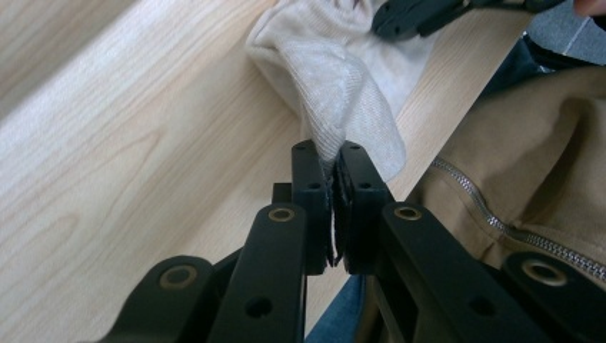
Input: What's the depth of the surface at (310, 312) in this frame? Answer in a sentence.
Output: I'd say 6.6 in.
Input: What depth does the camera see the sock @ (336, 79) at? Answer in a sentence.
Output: The camera is 4.1 in from the sock @ (336, 79).
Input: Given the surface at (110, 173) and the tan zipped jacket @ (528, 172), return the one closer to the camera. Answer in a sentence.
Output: The surface at (110, 173) is nearer.
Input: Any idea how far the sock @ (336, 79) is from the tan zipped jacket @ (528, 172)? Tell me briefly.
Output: Roughly 8.1 in.
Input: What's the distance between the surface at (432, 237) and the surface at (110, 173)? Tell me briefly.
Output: Best guess: 5.1 in.
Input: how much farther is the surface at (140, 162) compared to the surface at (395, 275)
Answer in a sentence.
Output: The surface at (140, 162) is 2.5 in farther back.
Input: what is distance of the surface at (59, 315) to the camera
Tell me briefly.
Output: 5.1 in or so.
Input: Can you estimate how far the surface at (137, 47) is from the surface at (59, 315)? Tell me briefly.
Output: Approximately 4.6 in.
